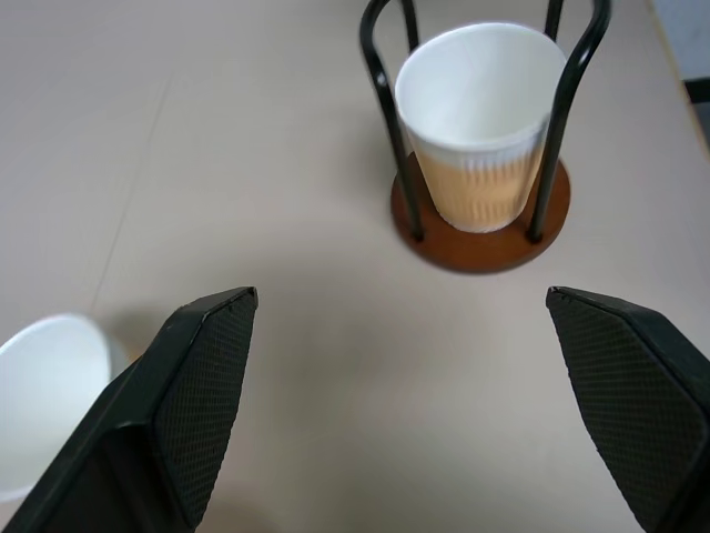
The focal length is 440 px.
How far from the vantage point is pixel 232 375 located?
8.7 centimetres

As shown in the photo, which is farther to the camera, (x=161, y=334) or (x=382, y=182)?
(x=382, y=182)

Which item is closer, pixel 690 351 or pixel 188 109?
pixel 690 351

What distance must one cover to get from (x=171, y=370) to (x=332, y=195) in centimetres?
24.4

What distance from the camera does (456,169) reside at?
0.652 feet

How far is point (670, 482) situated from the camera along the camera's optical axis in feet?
0.21

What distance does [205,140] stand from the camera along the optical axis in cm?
35.6

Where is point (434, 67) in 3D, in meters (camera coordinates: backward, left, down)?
(-0.213, -0.039, -0.099)

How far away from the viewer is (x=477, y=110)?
22.9 centimetres

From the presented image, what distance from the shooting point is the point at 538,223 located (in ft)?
0.76

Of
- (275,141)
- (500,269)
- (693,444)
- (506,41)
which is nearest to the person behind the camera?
(693,444)

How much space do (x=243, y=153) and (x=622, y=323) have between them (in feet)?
1.02

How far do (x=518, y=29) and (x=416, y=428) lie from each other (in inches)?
7.79

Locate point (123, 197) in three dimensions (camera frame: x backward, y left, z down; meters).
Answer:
(-0.354, 0.189, -0.058)

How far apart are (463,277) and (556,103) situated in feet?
0.36

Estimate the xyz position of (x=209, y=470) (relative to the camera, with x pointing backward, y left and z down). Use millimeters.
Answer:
(-74, 25, 35)

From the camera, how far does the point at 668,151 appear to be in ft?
0.83

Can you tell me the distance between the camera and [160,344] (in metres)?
0.07

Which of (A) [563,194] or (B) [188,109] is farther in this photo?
(B) [188,109]

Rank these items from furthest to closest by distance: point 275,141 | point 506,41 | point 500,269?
point 275,141, point 500,269, point 506,41

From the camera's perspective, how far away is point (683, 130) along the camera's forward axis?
0.846 feet

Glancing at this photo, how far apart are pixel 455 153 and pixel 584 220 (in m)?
0.11

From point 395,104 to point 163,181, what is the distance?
0.744 ft
